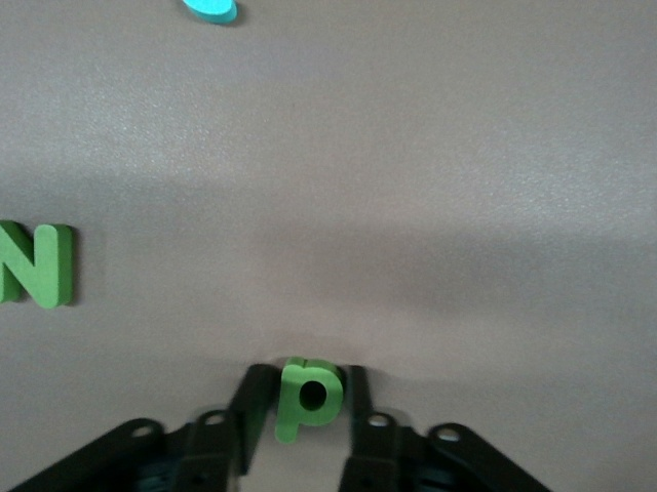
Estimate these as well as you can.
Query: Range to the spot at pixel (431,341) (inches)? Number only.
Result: 6.0
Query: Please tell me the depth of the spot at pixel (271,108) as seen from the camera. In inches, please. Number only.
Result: 5.7
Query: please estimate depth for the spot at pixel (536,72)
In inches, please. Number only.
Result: 5.6
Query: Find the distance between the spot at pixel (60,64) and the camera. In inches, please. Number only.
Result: 5.6
